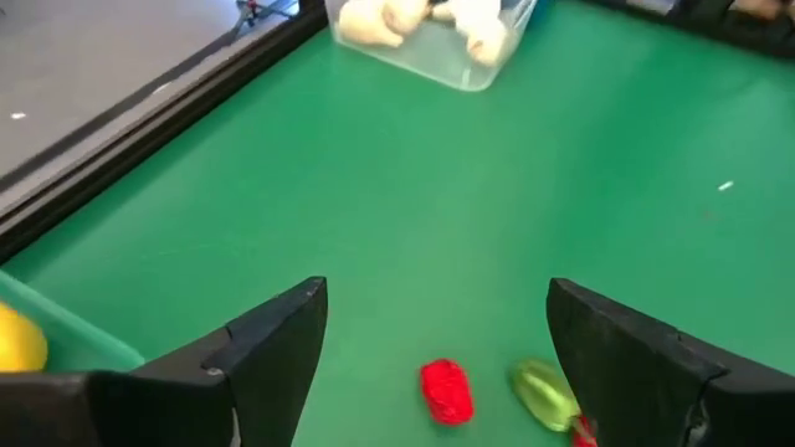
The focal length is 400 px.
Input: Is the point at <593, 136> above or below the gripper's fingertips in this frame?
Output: The point at <593, 136> appears above the gripper's fingertips in the frame.
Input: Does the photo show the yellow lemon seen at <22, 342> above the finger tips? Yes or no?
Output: No.
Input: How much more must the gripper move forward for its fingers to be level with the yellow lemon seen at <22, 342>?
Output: That'd be 7 cm.
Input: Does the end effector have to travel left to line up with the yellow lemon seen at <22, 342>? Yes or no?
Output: yes
